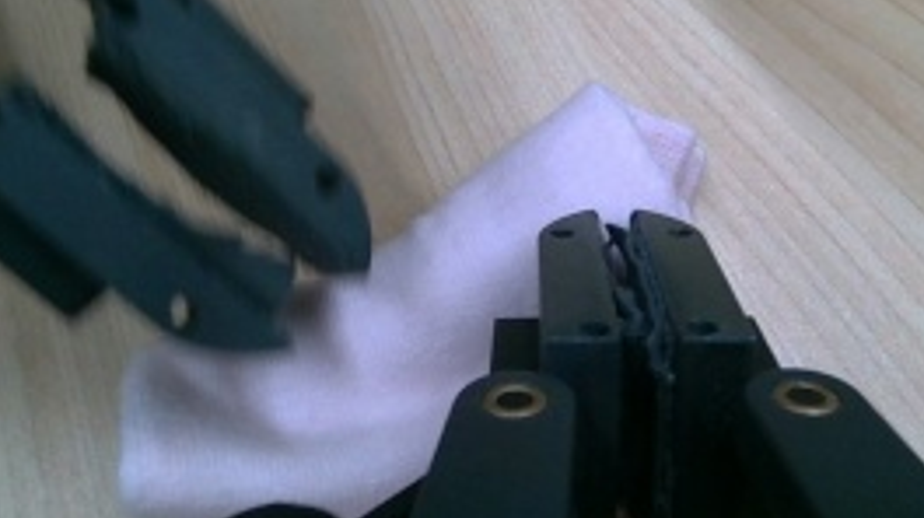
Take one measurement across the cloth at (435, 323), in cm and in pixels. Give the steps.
True span ≈ 10.8 cm
Edges: (124, 509), (701, 165)
Span in pixels = √((701 - 124)² + (509 - 165)²) = 672 px
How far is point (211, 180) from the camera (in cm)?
9.5
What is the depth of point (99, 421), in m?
0.119
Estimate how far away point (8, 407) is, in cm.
12.0
